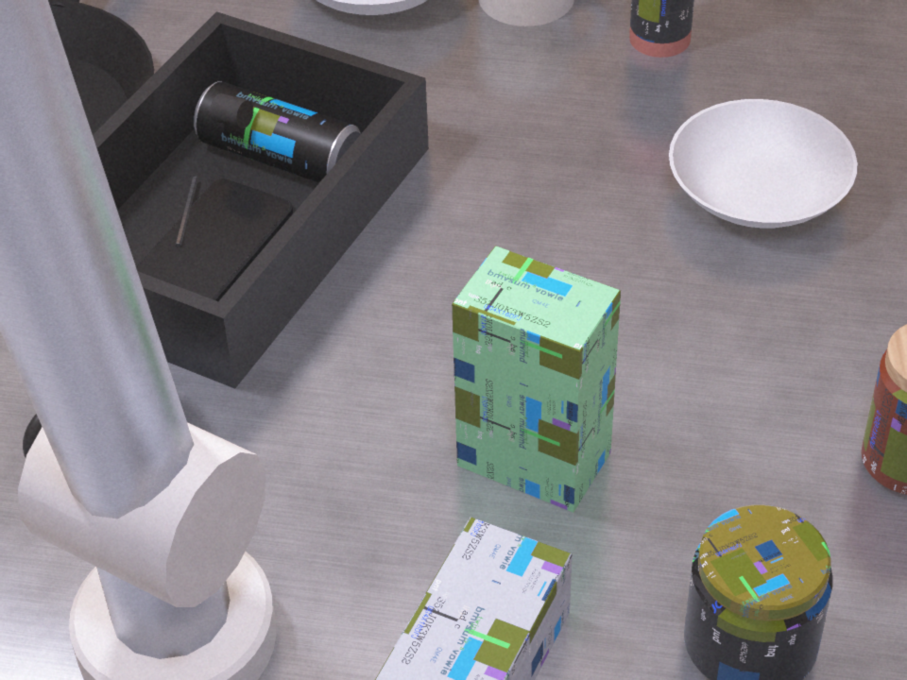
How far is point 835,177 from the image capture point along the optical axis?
4.820ft

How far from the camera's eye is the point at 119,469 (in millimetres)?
1006

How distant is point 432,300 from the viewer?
1411mm

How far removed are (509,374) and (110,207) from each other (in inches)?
14.93

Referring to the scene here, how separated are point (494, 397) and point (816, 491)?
0.789ft

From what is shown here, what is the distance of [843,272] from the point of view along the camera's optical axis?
1.422 meters

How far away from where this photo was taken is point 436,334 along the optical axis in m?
1.386

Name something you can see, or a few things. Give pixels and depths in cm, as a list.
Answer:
- cap (231,110): 146.2 cm
- phone (217,238): 144.7 cm

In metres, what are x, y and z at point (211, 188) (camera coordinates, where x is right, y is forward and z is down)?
(-0.196, 1.488, -0.123)

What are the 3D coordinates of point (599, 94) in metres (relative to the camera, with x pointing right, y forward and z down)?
(0.125, 1.575, -0.210)

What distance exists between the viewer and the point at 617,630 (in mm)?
1200

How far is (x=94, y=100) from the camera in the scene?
5.181 feet

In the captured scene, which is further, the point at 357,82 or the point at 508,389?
the point at 357,82

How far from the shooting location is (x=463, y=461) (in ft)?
4.232

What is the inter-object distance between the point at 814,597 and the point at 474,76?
2.151 feet

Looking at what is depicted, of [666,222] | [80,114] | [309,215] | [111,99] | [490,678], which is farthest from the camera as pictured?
[111,99]

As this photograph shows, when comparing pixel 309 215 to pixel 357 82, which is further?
pixel 357 82

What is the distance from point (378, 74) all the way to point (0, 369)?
38.1 centimetres
